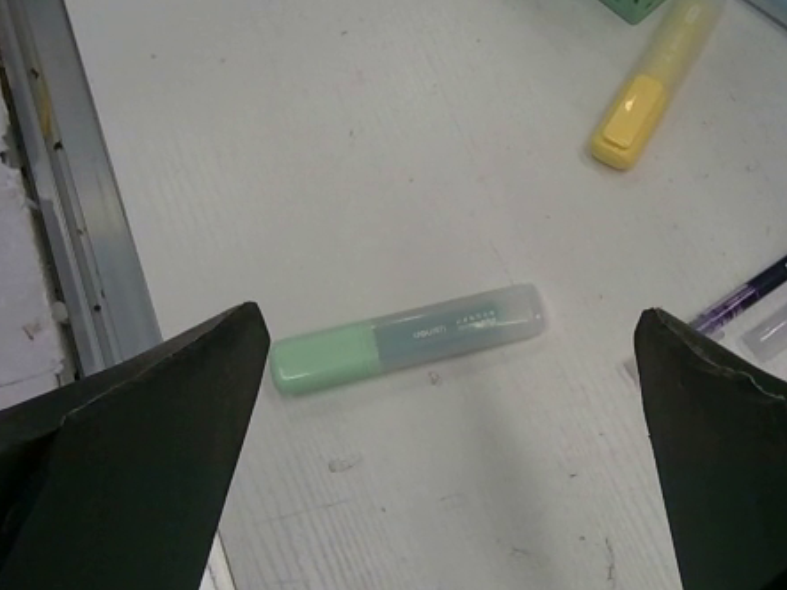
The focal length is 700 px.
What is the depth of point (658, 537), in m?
0.280
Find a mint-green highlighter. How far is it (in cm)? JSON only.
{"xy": [409, 334], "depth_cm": 30.0}
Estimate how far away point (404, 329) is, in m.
0.301
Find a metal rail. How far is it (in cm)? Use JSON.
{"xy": [61, 111], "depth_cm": 36.6}
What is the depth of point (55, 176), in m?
0.352
